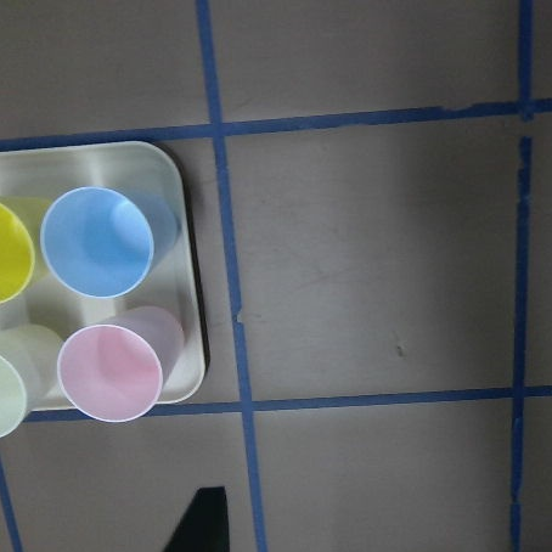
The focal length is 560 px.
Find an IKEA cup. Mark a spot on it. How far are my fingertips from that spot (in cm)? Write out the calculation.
Where the fingertips would meet: pixel (395, 495), depth ~ 16.0 cm
IKEA cup: pixel (118, 361), depth ~ 43.5 cm
Forward = object depth - fingertip depth = 43.5 - 16.0 = 27.5 cm
Right of the fingertips ~ -19.4 cm
Down from the fingertips ~ -0.4 cm
Straight-line distance = sqrt(forward**2 + right**2 + down**2) = sqrt(27.5**2 + (-19.4)**2 + (-0.4)**2) = 33.7 cm
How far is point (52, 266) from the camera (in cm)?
38.2
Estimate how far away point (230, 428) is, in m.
0.507
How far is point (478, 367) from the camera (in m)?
0.487
